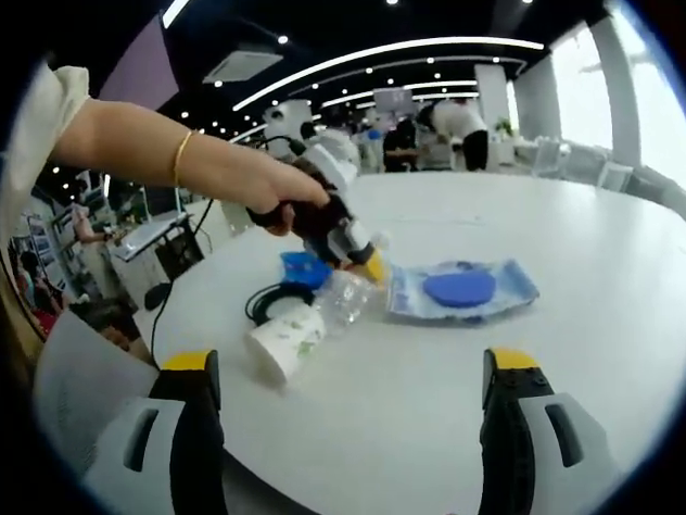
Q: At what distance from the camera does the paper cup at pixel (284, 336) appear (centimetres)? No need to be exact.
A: About 22 centimetres
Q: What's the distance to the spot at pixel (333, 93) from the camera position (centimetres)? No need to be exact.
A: About 472 centimetres
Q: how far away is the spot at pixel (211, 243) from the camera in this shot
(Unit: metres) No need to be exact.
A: About 1.91 metres
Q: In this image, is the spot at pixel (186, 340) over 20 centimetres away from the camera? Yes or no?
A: Yes
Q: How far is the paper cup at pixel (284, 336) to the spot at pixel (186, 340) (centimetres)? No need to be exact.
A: About 24 centimetres
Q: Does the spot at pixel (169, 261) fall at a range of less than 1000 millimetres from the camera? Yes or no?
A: No
